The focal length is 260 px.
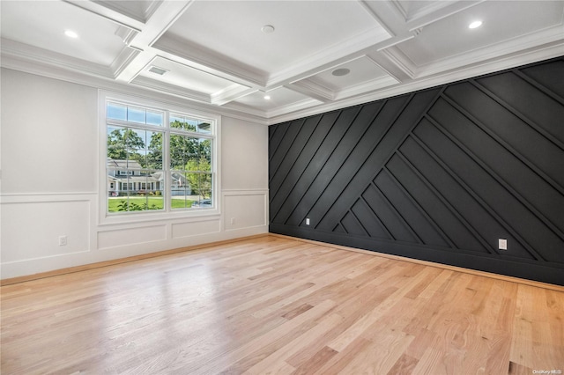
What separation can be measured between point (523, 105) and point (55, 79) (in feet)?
18.9

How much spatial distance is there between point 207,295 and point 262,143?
3.89m

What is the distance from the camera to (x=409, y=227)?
12.5ft

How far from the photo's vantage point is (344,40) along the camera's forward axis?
284 cm

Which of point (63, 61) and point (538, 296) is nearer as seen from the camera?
point (538, 296)

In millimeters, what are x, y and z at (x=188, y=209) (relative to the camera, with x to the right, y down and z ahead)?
(-1718, 411, 4711)

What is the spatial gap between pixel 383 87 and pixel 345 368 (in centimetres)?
365

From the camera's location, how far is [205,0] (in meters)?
2.25

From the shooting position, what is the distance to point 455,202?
343cm

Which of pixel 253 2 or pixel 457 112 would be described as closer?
pixel 253 2

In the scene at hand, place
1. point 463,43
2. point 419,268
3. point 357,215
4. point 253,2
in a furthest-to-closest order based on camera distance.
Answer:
1. point 357,215
2. point 419,268
3. point 463,43
4. point 253,2

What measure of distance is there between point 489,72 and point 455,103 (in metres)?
0.47

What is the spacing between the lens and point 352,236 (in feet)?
14.6

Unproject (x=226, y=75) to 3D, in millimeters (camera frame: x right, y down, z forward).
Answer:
(-747, -1500, 3436)

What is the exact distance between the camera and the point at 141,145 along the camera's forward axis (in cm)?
414

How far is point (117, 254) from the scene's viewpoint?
3781 millimetres

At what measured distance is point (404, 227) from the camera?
3.87 meters

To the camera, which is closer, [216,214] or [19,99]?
[19,99]

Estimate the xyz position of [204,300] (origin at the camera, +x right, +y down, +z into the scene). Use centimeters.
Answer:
(-74, 107, 244)

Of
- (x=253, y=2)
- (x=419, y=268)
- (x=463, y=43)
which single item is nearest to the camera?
(x=253, y=2)

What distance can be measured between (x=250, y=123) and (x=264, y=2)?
3.40m

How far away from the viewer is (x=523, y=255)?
295 centimetres

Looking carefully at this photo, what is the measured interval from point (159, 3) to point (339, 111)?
10.8 ft
